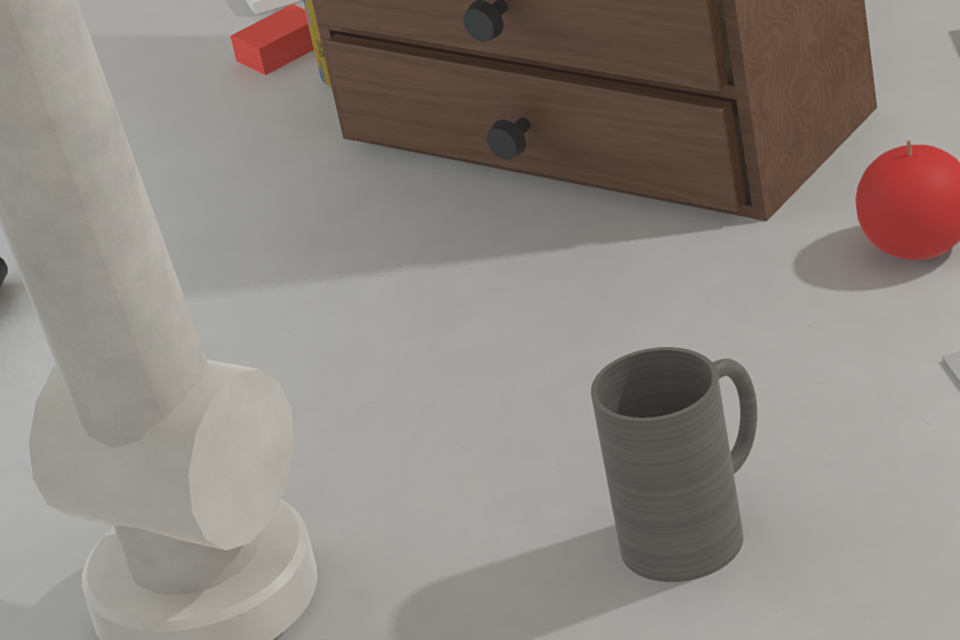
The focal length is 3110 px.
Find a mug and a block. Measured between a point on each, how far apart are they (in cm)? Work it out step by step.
Mug: pixel (673, 459), depth ≈ 168.6 cm
Block: pixel (273, 40), depth ≈ 232.2 cm
Difference in the image plane ≈ 38.5 cm
Depth difference = 232.2 - 168.6 = 63.6 cm
Total distance = sqrt(difference in the image plane^2 + depth difference^2) = sqrt(38.5^2 + 63.6^2) = 74.3 cm
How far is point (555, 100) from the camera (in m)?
2.066
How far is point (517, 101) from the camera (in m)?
2.086
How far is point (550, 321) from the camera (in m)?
1.977
